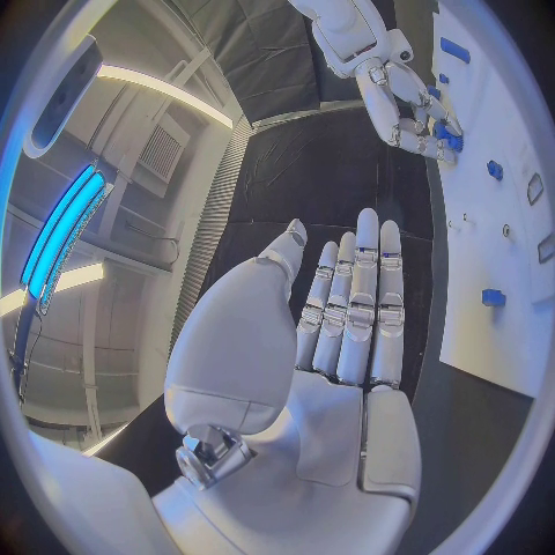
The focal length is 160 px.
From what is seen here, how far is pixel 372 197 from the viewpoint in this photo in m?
0.648

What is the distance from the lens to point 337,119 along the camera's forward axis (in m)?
0.829

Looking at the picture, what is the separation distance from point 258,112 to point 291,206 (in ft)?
2.949

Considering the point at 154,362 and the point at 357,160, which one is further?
the point at 154,362

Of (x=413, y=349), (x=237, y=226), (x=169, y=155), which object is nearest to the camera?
(x=413, y=349)

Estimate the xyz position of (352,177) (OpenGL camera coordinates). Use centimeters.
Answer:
(38.5, 44.0, -71.4)

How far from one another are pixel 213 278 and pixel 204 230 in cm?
42.2

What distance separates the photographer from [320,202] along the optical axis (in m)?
0.778

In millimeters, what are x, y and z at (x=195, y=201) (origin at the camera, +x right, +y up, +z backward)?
(-840, 632, -1363)

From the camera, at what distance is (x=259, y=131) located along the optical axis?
1.171 m

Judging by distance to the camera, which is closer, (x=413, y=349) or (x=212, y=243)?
(x=413, y=349)

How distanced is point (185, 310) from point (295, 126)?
4.846 ft

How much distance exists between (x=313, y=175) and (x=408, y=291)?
703mm

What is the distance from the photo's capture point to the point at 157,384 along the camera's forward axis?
3.822ft

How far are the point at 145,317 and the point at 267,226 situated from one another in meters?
1.625

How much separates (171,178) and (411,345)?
2.478 meters

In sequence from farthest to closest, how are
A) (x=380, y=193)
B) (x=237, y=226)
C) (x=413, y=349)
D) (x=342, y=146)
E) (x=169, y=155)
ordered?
(x=169, y=155) > (x=237, y=226) > (x=342, y=146) > (x=380, y=193) > (x=413, y=349)

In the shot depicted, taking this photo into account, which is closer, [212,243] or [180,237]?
[212,243]

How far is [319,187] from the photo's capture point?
0.796 m

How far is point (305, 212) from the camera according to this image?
2.670 ft

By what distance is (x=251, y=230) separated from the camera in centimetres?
96.8

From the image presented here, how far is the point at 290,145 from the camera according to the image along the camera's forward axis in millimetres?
958

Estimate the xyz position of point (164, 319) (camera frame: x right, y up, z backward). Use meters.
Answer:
(-1.141, -0.312, -1.288)
